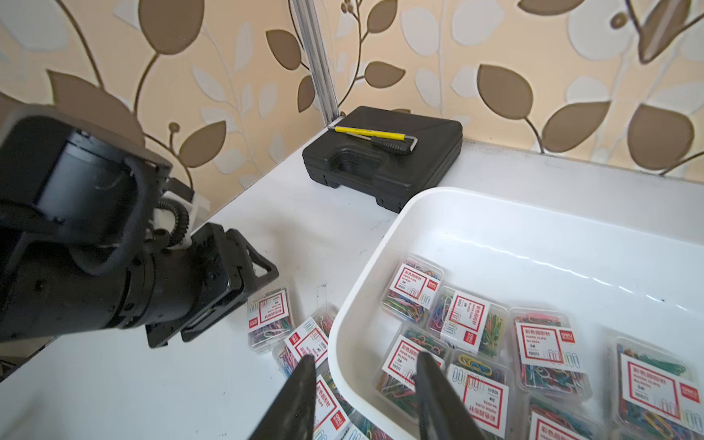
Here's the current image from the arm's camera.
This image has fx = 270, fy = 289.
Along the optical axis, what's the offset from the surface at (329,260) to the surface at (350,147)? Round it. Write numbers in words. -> Eight centimetres
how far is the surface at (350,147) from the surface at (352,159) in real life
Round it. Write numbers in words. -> Two centimetres
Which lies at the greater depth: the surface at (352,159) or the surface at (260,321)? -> The surface at (352,159)
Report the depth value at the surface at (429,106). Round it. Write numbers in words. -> Fifty-seven centimetres
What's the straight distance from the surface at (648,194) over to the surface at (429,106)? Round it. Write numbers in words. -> Thirty-eight centimetres
